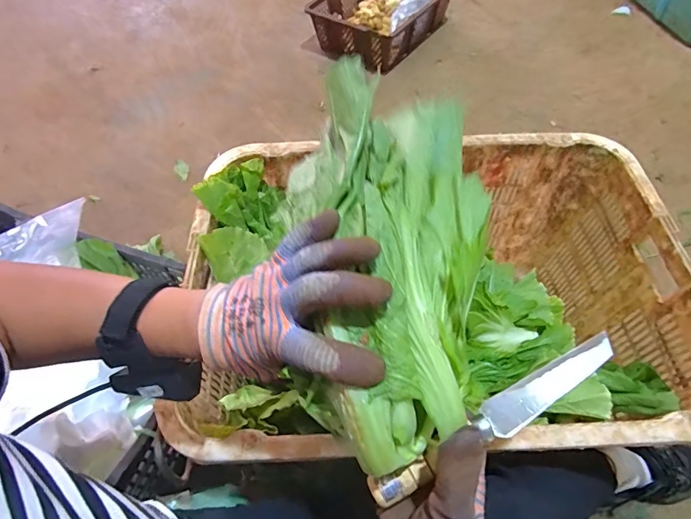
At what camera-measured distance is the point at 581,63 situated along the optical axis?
56.24 inches

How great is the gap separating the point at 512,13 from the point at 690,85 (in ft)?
2.140

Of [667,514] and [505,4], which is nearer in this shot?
[667,514]

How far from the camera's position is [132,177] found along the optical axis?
1161mm

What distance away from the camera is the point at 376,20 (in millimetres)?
1426

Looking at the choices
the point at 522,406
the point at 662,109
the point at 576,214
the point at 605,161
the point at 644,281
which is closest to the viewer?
the point at 522,406

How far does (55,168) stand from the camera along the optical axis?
3.766ft

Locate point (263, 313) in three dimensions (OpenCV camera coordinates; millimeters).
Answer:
(-54, 36, 279)

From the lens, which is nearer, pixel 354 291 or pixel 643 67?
pixel 354 291

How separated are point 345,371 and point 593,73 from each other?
1.591 m

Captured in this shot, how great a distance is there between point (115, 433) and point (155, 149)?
836 millimetres

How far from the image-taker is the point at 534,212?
0.817 m

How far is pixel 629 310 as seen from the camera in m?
0.644

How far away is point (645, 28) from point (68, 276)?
1.978 m

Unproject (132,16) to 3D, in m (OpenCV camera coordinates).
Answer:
(-0.845, -0.958, 1.681)

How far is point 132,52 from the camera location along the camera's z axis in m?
1.416

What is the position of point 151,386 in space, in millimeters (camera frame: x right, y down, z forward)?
(-161, 106, 352)

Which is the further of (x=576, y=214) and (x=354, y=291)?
(x=576, y=214)

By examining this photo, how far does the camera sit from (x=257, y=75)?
4.932 feet

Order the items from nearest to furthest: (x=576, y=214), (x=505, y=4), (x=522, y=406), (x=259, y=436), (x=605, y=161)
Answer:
(x=522, y=406) < (x=259, y=436) < (x=605, y=161) < (x=576, y=214) < (x=505, y=4)

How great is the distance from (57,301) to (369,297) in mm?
248

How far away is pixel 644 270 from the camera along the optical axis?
623mm

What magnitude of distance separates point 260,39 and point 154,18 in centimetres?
48.9
